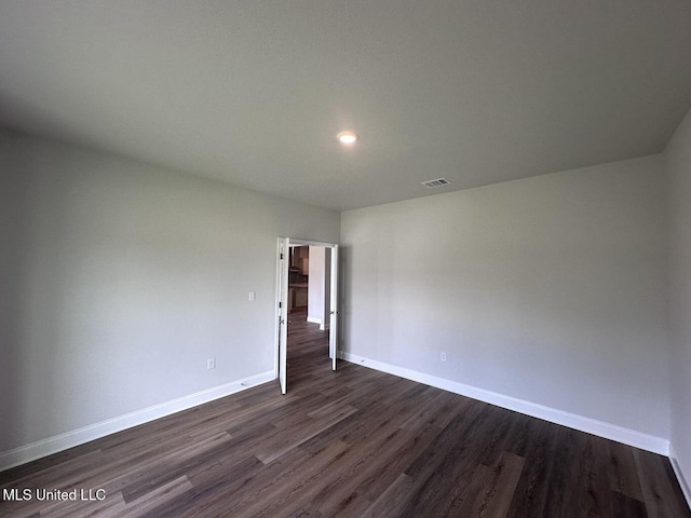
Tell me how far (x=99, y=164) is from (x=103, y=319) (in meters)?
1.49

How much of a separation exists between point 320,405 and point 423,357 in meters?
1.65

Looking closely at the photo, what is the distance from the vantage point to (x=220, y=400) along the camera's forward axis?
343 centimetres

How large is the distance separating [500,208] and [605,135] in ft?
4.21

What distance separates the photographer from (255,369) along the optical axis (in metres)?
3.93

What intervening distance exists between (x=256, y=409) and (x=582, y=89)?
13.1 ft

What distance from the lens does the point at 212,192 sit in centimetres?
350

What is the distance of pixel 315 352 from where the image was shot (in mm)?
5441

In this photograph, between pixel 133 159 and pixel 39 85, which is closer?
pixel 39 85

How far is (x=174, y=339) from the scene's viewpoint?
10.3ft

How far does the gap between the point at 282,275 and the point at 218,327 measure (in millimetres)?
1053

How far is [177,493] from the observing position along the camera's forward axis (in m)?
2.01

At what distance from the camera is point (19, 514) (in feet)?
6.00

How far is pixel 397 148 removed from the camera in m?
2.56

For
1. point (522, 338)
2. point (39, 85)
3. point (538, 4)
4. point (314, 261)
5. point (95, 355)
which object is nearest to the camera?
point (538, 4)

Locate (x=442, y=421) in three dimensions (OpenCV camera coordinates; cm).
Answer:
(104, 176, 304)

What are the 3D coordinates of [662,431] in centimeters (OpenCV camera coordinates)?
(284, 155, 252)

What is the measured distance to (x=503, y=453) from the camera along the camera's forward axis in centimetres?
251

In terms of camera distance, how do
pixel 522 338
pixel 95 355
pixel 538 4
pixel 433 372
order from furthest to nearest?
pixel 433 372
pixel 522 338
pixel 95 355
pixel 538 4

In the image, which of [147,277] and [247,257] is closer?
[147,277]

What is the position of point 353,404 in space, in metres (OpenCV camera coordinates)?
(0.10, 1.75, 3.39)

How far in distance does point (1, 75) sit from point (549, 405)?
5.19 meters
